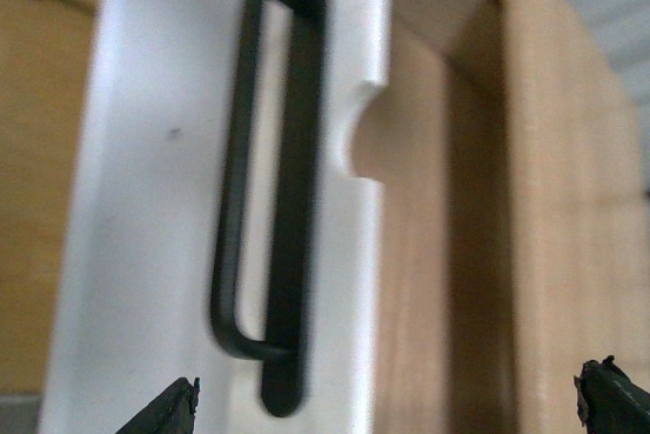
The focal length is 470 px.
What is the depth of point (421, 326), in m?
0.29
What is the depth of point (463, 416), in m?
0.31
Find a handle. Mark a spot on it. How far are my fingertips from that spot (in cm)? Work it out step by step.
Where the fingertips would meet: pixel (366, 380), depth ≈ 10.0 cm
Handle: pixel (280, 351), depth ≈ 16.9 cm
Forward = object depth - fingertip depth = 16.9 - 10.0 = 6.9 cm
Right of the fingertips ≈ -2.6 cm
Down from the fingertips ≈ 0.5 cm
Straight-line distance = sqrt(forward^2 + right^2 + down^2) = sqrt(6.9^2 + (-2.6)^2 + 0.5^2) = 7.4 cm
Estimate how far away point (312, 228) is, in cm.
17.9
